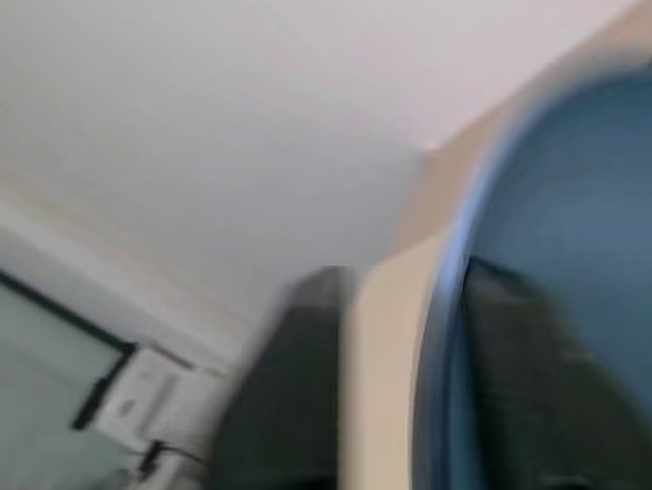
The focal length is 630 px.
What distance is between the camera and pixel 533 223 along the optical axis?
0.134m

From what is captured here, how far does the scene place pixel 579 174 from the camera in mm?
141

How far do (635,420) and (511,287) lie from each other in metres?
0.023

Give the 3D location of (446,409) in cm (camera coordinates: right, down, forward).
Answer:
(1.6, 2.2, 8.3)

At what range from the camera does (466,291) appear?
82 millimetres

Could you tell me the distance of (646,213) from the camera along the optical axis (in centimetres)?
15.2

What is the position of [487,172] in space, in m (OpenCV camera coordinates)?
(0.028, -0.012, 0.107)

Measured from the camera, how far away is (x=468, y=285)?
0.273 feet

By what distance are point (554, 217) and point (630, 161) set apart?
2.9 cm

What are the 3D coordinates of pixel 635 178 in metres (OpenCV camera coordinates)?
(0.075, -0.016, 0.150)

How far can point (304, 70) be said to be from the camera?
0.835 metres

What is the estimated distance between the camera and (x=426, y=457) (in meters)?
0.081

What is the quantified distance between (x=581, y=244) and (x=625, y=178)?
2.2cm

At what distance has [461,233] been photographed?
3.83 inches

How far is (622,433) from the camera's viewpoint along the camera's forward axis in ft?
0.209
